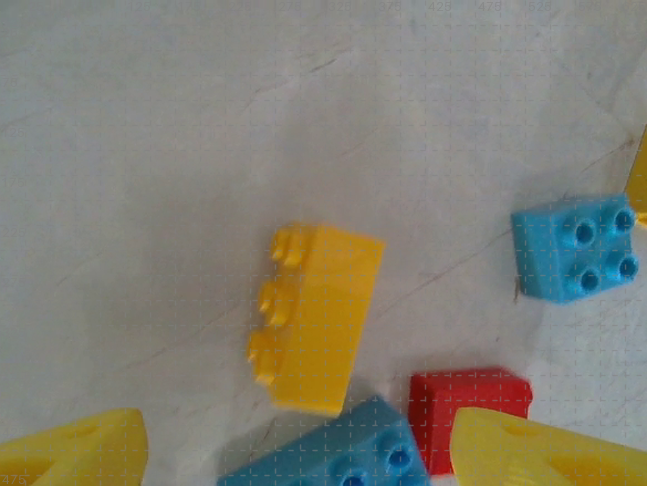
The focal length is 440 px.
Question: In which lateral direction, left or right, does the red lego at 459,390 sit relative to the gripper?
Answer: right

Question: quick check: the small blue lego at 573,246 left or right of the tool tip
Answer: right

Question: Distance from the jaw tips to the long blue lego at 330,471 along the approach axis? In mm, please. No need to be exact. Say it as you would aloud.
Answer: twenty-two millimetres

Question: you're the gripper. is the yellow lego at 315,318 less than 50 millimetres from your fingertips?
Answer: yes

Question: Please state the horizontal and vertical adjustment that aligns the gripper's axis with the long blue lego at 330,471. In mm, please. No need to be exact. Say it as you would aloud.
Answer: right: ten millimetres, down: forty millimetres

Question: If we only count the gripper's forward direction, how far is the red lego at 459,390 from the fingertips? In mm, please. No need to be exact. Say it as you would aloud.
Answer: forty-three millimetres

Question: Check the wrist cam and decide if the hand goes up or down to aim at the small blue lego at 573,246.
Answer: up

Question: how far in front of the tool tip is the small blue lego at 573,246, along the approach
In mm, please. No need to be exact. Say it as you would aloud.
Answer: sixty millimetres

